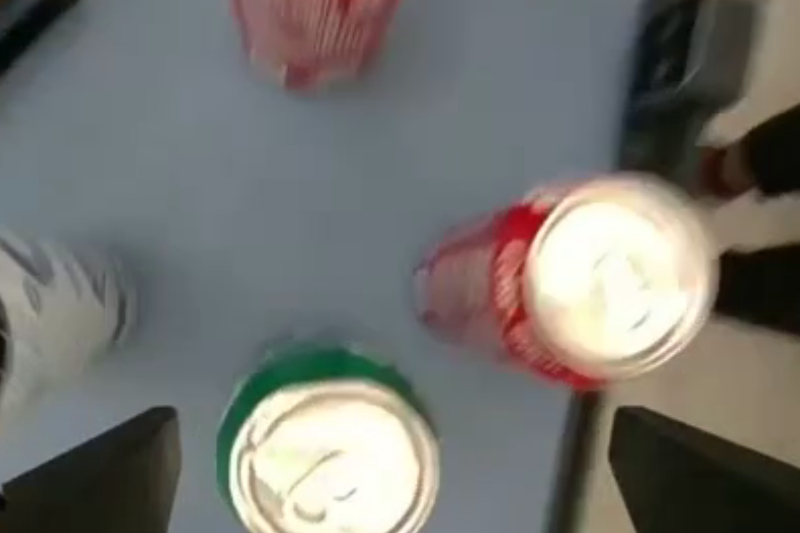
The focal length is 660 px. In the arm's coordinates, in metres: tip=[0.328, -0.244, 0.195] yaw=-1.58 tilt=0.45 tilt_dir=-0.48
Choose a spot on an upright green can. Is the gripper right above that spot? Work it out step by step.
Upright green can: at (331, 467)
Spot straight below the gripper: (323, 407)
Error right in the image ≈ 0.002 m
Error up in the image ≈ -0.015 m
Image right, in the arm's axes = (cos(yaw), sin(yaw)) = (cos(-1.58), sin(-1.58)) = (-0.009, -1.000)
Image up, in the arm's axes = (-sin(yaw), cos(yaw)) = (1.000, -0.009)
Move = error right × image right + error up × image up = 0.002 × (-0.009, -1.000) + (-0.015) × (1.000, -0.009) = (-0.015, -0.002) m
Goal = tip + move = (0.328, -0.244) + (-0.015, -0.002) = (0.313, -0.246) m
Length of the move = √((-0.015)² + (-0.002)²) = 0.015 m
Lined up (within 0.02 m)? 0.015 < 0.02, so yes
